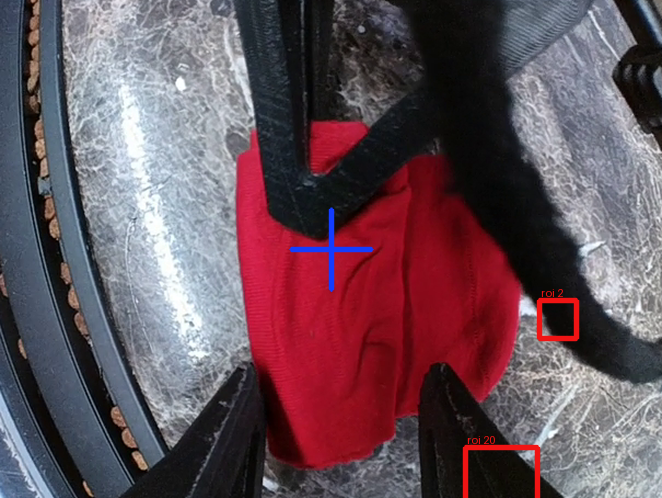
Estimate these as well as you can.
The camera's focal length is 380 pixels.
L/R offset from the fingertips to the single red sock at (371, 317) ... right 0.3 inches
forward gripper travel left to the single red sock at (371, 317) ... 0.8 inches
